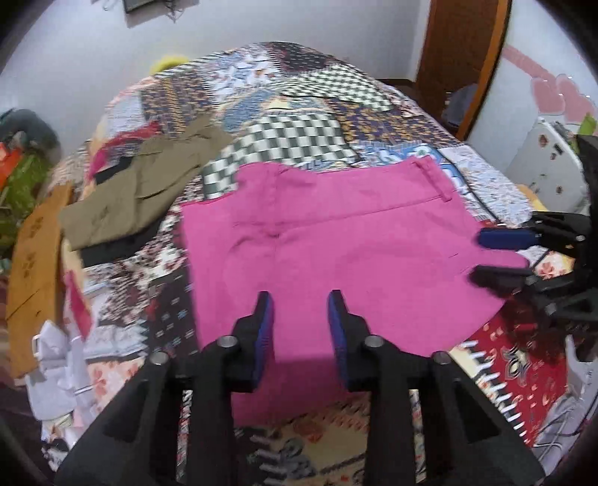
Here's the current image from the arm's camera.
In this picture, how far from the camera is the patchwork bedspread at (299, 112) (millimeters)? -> 300 mm
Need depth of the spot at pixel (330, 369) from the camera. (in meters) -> 0.099 m
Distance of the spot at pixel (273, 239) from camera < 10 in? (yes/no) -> yes
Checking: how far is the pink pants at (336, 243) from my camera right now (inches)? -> 5.7 in
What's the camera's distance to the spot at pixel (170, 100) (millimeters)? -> 447 mm
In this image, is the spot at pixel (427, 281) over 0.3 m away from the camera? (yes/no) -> no
